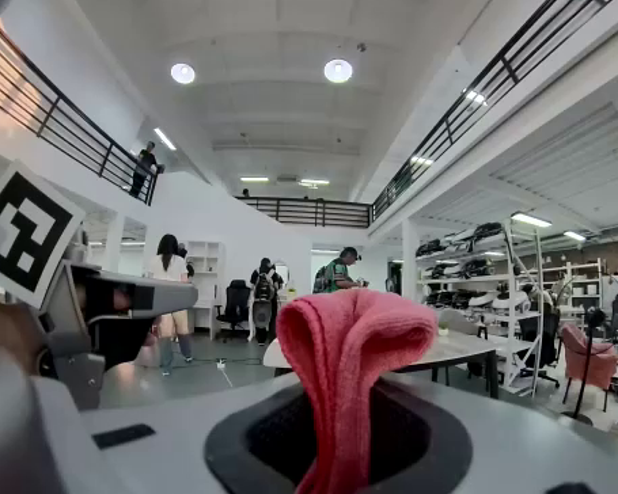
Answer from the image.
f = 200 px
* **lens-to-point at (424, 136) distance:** 4.34 m
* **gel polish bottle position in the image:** no gel polish bottle in this image
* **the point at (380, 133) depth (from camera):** 5.20 m
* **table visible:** yes
